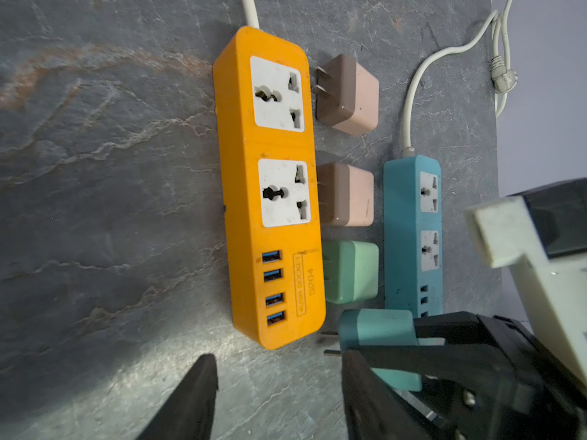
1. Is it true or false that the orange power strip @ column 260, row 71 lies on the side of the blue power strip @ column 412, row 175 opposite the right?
true
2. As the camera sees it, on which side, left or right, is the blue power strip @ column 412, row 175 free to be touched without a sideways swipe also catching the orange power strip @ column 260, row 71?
right
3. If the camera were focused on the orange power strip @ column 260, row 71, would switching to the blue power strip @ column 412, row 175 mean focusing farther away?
yes
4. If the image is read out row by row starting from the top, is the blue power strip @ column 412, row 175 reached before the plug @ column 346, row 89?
no
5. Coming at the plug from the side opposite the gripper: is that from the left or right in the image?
right
